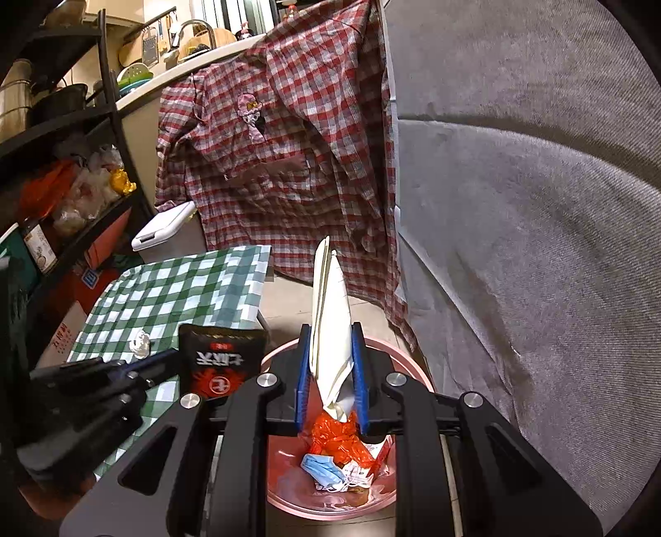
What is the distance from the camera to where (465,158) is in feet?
0.62

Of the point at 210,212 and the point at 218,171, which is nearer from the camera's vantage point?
the point at 218,171

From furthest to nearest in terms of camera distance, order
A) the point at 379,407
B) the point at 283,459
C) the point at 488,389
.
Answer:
the point at 283,459
the point at 488,389
the point at 379,407

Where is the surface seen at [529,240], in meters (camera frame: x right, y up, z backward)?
(0.131, 0.020, -0.128)

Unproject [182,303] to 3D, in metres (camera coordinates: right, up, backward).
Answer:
(-0.266, -0.059, -0.399)

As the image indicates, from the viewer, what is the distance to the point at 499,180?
0.15 m

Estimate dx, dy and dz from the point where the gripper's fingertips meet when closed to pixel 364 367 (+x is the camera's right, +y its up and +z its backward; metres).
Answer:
(0.011, 0.002, 0.042)

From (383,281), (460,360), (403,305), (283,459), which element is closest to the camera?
(460,360)

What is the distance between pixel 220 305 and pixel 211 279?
89 millimetres

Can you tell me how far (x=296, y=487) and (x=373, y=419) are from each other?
39.1 cm

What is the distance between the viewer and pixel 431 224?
0.30 m

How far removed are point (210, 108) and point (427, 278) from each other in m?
0.75

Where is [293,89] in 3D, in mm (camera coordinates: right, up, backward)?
(-75, 370, -418)

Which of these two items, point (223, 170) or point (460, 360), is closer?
point (460, 360)

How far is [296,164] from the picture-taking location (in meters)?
0.58

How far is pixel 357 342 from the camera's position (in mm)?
103

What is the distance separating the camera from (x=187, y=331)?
15.9 cm

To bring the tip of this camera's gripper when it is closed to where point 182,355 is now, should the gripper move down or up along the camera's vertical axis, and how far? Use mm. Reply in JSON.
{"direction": "down", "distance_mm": 26}

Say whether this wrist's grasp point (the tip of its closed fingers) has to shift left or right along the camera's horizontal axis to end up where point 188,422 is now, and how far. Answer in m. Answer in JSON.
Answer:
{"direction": "left", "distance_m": 0.040}

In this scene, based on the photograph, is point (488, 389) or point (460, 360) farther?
point (460, 360)

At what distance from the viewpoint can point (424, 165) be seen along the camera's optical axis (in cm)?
28.1

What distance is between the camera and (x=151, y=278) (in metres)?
0.48

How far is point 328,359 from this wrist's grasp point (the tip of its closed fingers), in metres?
0.03

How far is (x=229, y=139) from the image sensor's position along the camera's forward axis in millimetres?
637

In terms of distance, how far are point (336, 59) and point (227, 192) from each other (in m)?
0.59

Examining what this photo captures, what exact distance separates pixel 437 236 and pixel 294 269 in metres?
0.63

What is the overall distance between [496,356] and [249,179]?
717mm
